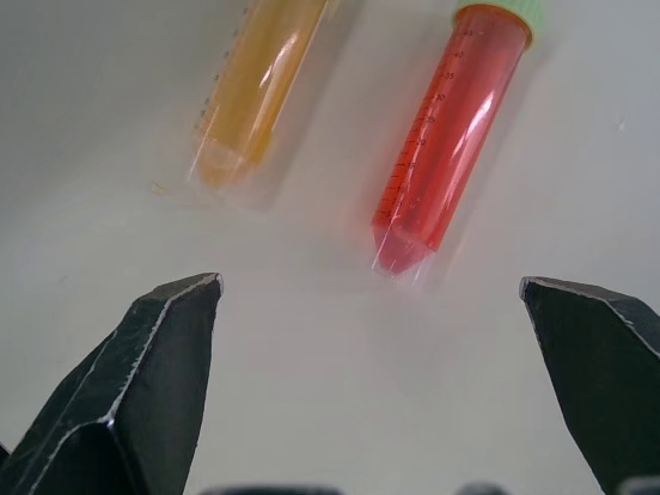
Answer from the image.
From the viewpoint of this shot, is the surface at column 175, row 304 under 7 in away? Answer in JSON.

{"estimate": true}

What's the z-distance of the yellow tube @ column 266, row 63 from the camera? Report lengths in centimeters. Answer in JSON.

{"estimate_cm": 18.2}

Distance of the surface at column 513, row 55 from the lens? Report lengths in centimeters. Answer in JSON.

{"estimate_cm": 17.8}

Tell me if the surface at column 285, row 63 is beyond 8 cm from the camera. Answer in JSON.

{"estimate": true}

